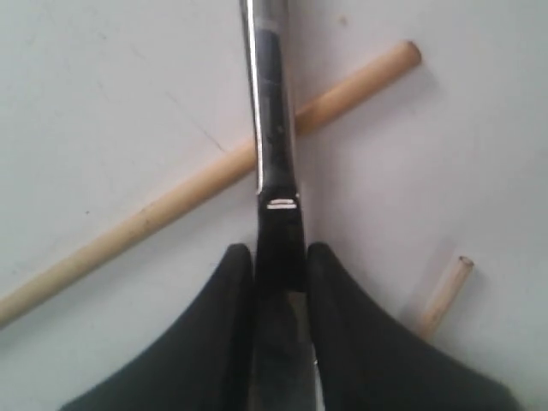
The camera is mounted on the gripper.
**Question:** Point to the slim steel utensil, then give the depth in mm.
**Answer:** column 272, row 128, 108 mm

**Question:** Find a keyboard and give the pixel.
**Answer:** I can't spot any keyboard.

**Question:** how far is the spot at column 111, row 276 from the spot at column 193, row 374 in real life
**Answer:** Best guess: 73 mm.

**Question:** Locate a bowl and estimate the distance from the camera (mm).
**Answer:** This photo doesn't show any bowl.

